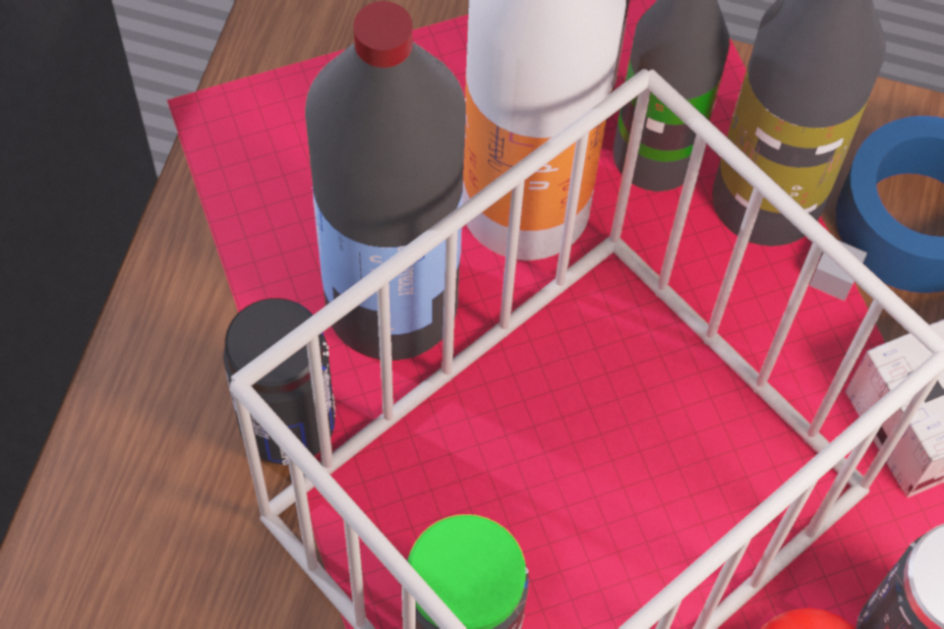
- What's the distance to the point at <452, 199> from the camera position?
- 1021 mm
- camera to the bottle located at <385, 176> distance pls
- 958 mm
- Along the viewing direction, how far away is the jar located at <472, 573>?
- 993 mm
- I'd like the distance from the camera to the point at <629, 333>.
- 1181 mm
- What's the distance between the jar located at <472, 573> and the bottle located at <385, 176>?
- 225 mm
